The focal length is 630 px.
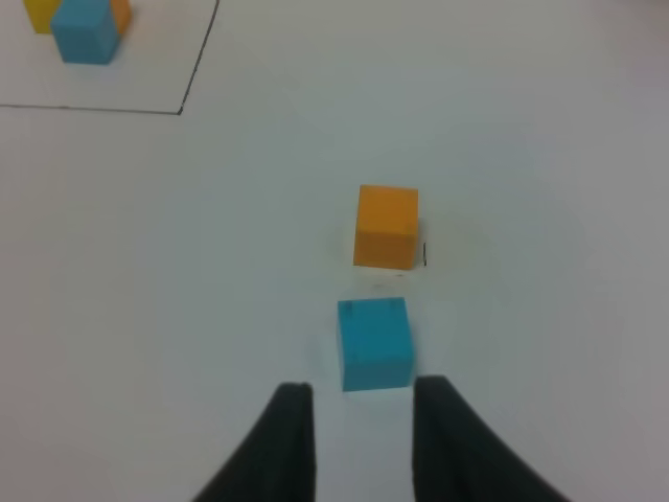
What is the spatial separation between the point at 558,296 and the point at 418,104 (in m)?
0.210

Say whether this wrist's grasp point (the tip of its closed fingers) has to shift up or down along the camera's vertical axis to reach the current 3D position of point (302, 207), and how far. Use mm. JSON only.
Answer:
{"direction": "up", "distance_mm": 62}

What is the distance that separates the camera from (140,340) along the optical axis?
0.391m

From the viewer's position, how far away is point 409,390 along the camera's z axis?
14.84 inches

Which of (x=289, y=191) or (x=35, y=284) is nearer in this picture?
(x=35, y=284)

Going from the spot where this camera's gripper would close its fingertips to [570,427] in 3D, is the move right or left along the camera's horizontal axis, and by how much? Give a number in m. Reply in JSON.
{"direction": "right", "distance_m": 0.037}

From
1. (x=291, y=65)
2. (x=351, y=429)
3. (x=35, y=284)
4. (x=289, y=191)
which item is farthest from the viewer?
(x=291, y=65)

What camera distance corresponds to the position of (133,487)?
9.6 centimetres

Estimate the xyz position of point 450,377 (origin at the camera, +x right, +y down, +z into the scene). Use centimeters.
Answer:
(6.8, 7.5, 38.5)

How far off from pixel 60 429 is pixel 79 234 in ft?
0.463

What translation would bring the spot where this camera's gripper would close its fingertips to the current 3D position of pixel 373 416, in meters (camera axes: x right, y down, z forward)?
(0.019, 0.065, 0.246)

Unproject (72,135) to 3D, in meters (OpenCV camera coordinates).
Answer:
(-0.206, -0.091, 0.502)

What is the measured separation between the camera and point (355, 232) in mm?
407

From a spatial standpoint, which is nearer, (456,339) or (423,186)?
(456,339)

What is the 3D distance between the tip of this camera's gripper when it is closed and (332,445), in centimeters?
24.8

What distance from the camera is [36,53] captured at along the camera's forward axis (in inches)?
22.24

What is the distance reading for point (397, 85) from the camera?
1.829ft

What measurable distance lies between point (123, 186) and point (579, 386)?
16.46 inches

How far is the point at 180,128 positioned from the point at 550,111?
30.8cm

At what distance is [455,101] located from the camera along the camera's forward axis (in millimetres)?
546

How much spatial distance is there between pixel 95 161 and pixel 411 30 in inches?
12.43

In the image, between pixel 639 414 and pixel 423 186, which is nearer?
pixel 639 414

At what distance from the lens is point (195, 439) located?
1.162 feet

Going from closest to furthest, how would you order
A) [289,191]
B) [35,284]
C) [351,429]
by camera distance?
[351,429]
[35,284]
[289,191]

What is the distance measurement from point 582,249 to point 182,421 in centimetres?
29.2

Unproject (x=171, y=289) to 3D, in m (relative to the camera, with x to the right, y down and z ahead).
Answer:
(-0.107, 0.024, 0.416)

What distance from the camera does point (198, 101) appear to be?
1.748 feet
